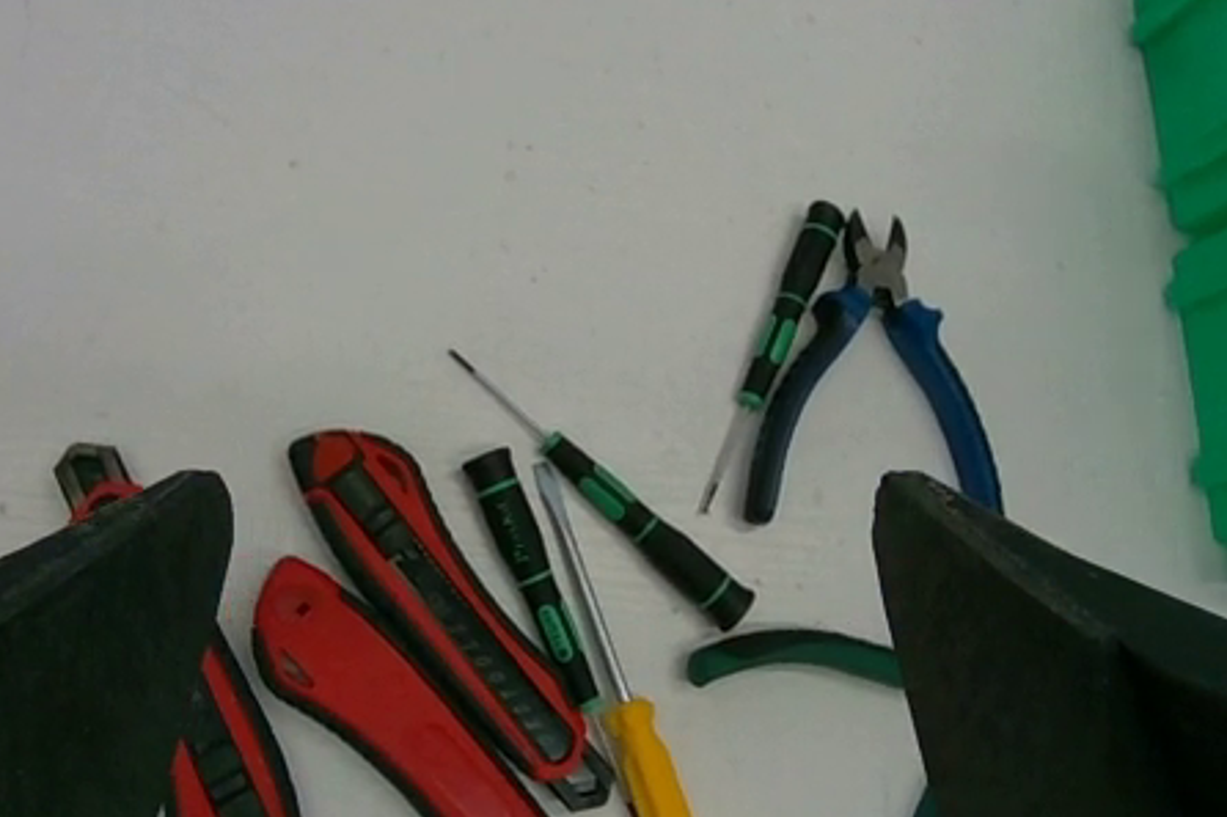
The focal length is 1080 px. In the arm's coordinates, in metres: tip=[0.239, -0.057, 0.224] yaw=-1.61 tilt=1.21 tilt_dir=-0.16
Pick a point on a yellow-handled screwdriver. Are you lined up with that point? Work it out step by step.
Yellow-handled screwdriver: pixel (628, 719)
Spot straight below the gripper: (376, 622)
Error right in the image ≈ 0.089 m
Error up in the image ≈ -0.032 m
Image right, in the arm's axes = (cos(yaw), sin(yaw)) = (cos(-1.61), sin(-1.61)) = (-0.039, -0.999)
Image up, in the arm's axes = (-sin(yaw), cos(yaw)) = (0.999, -0.039)
Move = error right × image right + error up × image up = 0.089 × (-0.039, -0.999) + (-0.032) × (0.999, -0.039) = (-0.035, -0.088) m
New position = tip + move = (0.239, -0.057) + (-0.035, -0.088) = (0.204, -0.145) m
Distance to move = √((-0.035)² + (-0.088)²) = 0.095 m
Lined up (within 0.02 m)? 0.095 ≥ 0.02, so no
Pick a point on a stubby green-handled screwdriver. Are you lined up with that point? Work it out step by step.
Stubby green-handled screwdriver: pixel (683, 565)
Spot straight below the gripper: (376, 622)
Error right in the image ≈ 0.111 m
Error up in the image ≈ 0.022 m
Image right, in the arm's axes = (cos(yaw), sin(yaw)) = (cos(-1.61), sin(-1.61)) = (-0.039, -0.999)
Image up, in the arm's axes = (-sin(yaw), cos(yaw)) = (0.999, -0.039)
Move = error right × image right + error up × image up = 0.111 × (-0.039, -0.999) + 0.022 × (0.999, -0.039) = (0.018, -0.112) m
New position = tip + move = (0.239, -0.057) + (0.018, -0.112) = (0.257, -0.169) m
Distance to move = √(0.018² + (-0.112)²) = 0.113 m
Lined up (within 0.02 m)? 0.113 ≥ 0.02, so no
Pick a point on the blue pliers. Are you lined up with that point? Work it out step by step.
Blue pliers: pixel (873, 265)
Spot straight below the gripper: (376, 622)
Error right in the image ≈ 0.201 m
Error up in the image ≈ 0.151 m
Image right, in the arm's axes = (cos(yaw), sin(yaw)) = (cos(-1.61), sin(-1.61)) = (-0.039, -0.999)
Image up, in the arm's axes = (-sin(yaw), cos(yaw)) = (0.999, -0.039)
Move = error right × image right + error up × image up = 0.201 × (-0.039, -0.999) + 0.151 × (0.999, -0.039) = (0.143, -0.207) m
New position = tip + move = (0.239, -0.057) + (0.143, -0.207) = (0.382, -0.264) m
Distance to move = √(0.143² + (-0.207)²) = 0.252 m
Lined up (within 0.02 m)? 0.252 ≥ 0.02, so no
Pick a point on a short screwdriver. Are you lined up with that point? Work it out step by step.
Short screwdriver: pixel (818, 235)
Spot straight below the gripper: (376, 622)
Error right in the image ≈ 0.177 m
Error up in the image ≈ 0.162 m
Image right, in the arm's axes = (cos(yaw), sin(yaw)) = (cos(-1.61), sin(-1.61)) = (-0.039, -0.999)
Image up, in the arm's axes = (-sin(yaw), cos(yaw)) = (0.999, -0.039)
Move = error right × image right + error up × image up = 0.177 × (-0.039, -0.999) + 0.162 × (0.999, -0.039) = (0.155, -0.183) m
New position = tip + move = (0.239, -0.057) + (0.155, -0.183) = (0.394, -0.240) m
Distance to move = √(0.155² + (-0.183)²) = 0.240 m
Lined up (within 0.02 m)? 0.240 ≥ 0.02, so no
